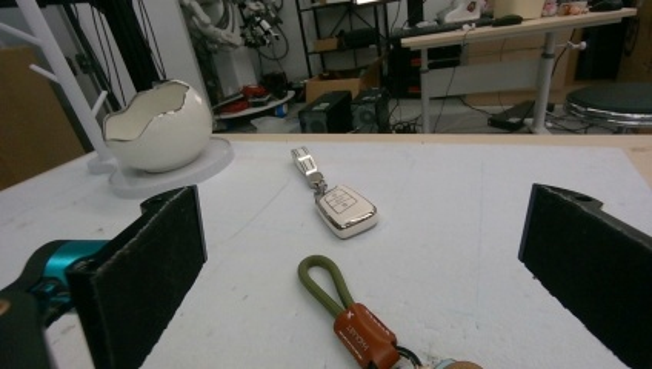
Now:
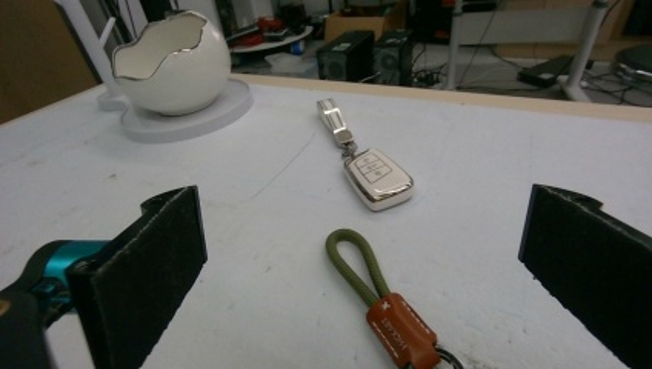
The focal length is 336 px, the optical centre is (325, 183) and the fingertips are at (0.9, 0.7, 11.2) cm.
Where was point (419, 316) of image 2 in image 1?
[380, 322]
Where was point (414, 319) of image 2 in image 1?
[376, 323]
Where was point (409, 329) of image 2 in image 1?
[371, 333]
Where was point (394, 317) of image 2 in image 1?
[357, 323]
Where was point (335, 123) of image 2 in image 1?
[308, 167]
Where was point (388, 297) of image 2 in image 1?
[352, 307]
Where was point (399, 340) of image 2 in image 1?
[361, 342]
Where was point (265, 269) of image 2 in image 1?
[242, 298]
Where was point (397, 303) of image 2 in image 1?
[360, 312]
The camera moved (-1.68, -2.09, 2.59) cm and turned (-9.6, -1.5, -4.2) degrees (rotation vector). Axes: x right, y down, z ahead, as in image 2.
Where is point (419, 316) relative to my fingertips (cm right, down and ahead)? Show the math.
Same point in image 1: (380, 322)
Lens distortion: small
Without the rotation = (380, 322) rotated by (9.6, 1.5, 4.2) degrees = (378, 264)
Disparity in y = 264 - 316 = -52 px
Pixels from centre = 264 - 183 = 81 px
Depth = (focal length · move down - pixels from centre · move ahead) / disparity = (336 · (-2.09) - 81 · 2.59) / (-52) = (-702.24 - 209.79) / (-52) = -912.03 / (-52) = 17.5 cm
Right of the camera = (x - centre x) · depth / focal length = (419 - 325) · 17.5 / 336 = 4.9 cm
Down from the camera = (y - centre y) · depth / focal length = (316 - 183) · 17.5 / 336 = 6.9 cm
From the fingertips = (right, down, depth) - fingertips = (4.9, 6.9, 17.5) - (0.9, 0.7, 11.2) = (4.0, 6.2, 6.3) cm
Would closing now pinch that exact spot? no
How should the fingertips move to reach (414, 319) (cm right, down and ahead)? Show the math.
Same point in image 1: (376, 323)
Lens distortion: small
Without the rotation = (376, 323) rotated by (9.6, 1.5, 4.2) degrees = (374, 265)
Disparity in y = 265 - 319 = -54 px
Pixels from centre = 265 - 183 = 82 px
Depth = (focal length · move down - pixels from centre · move ahead) / disparity = (336 · (-2.09) - 82 · 2.59) / (-54) = (-702.24 - 212.38) / (-54) = -914.62 / (-54) = 16.9 cm
Right of the camera = (x - centre x) · depth / focal length = (414 - 325) · 16.9 / 336 = 4.5 cm
Down from the camera = (y - centre y) · depth / focal length = (319 - 183) · 16.9 / 336 = 6.8 cm
From the fingertips = (right, down, depth) - fingertips = (4.5, 6.8, 16.9) - (0.9, 0.7, 11.2) = (3.6, 6.1, 5.7) cm
Would closing now pinch that exact spot? no
